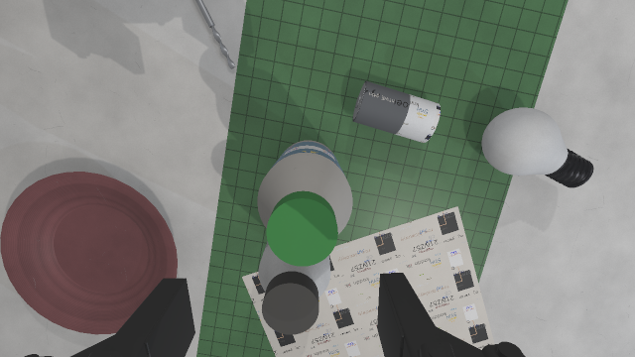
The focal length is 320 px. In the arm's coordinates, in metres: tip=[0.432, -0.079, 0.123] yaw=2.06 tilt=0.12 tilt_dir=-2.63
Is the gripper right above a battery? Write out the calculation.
Battery: at (396, 112)
Going straight down, the gripper lands at: (292, 257)
Offset right in the picture ≈ 0.073 m
Offset up in the picture ≈ 0.060 m
Picture right, in the arm's axes = (cos(yaw), sin(yaw)) = (cos(2.06), sin(2.06)) = (-0.470, 0.883)
Picture up, in the arm's axes = (-sin(yaw), cos(yaw)) = (-0.883, -0.470)
Move = offset right * picture right + offset up * picture up = 0.073 * (-0.470, 0.883) + 0.060 * (-0.883, -0.470) = (-0.087, 0.036) m
Target = tip + move = (0.432, -0.079) + (-0.087, 0.036) = (0.345, -0.043) m
Length of the move = sqrt((-0.087)^2 + 0.036^2) = 0.094 m
Lined up (within 0.02 m)? 0.094 >= 0.02, so no
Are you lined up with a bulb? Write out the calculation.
Bulb: at (533, 148)
Going straight down, the gripper lands at: (292, 257)
Offset right in the picture ≈ 0.167 m
Offset up in the picture ≈ 0.032 m
Picture right, in the arm's axes = (cos(yaw), sin(yaw)) = (cos(2.06), sin(2.06)) = (-0.470, 0.883)
Picture up, in the arm's axes = (-sin(yaw), cos(yaw)) = (-0.883, -0.470)
Move = offset right * picture right + offset up * picture up = 0.167 * (-0.470, 0.883) + 0.032 * (-0.883, -0.470) = (-0.107, 0.132) m
Target = tip + move = (0.432, -0.079) + (-0.107, 0.132) = (0.325, 0.053) m
Length of the move = sqrt((-0.107)^2 + 0.132^2) = 0.170 m
Lined up (within 0.02 m)? 0.170 >= 0.02, so no
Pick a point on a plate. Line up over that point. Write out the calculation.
Plate: at (85, 250)
Going straight down, the gripper lands at: (292, 257)
Offset right in the picture ≈ -0.199 m
Offset up in the picture ≈ -0.057 m (as if seen from straight overhead; perspective puts the point's pixel above the landing spot)
Picture right, in the arm's axes = (cos(yaw), sin(yaw)) = (cos(2.06), sin(2.06)) = (-0.470, 0.883)
Picture up, in the arm's axes = (-sin(yaw), cos(yaw)) = (-0.883, -0.470)
Move = offset right * picture right + offset up * picture up = -0.199 * (-0.470, 0.883) + (-0.057) * (-0.883, -0.470) = (0.144, -0.149) m
Target = tip + move = (0.432, -0.079) + (0.144, -0.149) = (0.576, -0.228) m
Length of the move = sqrt(0.144^2 + (-0.149)^2) = 0.207 m
Lined up before moving (within 0.02 m)? 0.207 >= 0.02, so no
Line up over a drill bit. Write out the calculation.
Drill bit: at (214, 32)
Going straight down, the gripper lands at: (292, 257)
Offset right in the picture ≈ -0.067 m
Offset up in the picture ≈ 0.125 m
Picture right, in the arm's axes = (cos(yaw), sin(yaw)) = (cos(2.06), sin(2.06)) = (-0.470, 0.883)
Picture up, in the arm's axes = (-sin(yaw), cos(yaw)) = (-0.883, -0.470)
Move = offset right * picture right + offset up * picture up = -0.067 * (-0.470, 0.883) + 0.125 * (-0.883, -0.470) = (-0.079, -0.118) m
Target = tip + move = (0.432, -0.079) + (-0.079, -0.118) = (0.353, -0.197) m
Length of the move = sqrt((-0.079)^2 + (-0.118)^2) = 0.142 m
Lined up before moving (within 0.02 m)? 0.142 >= 0.02, so no
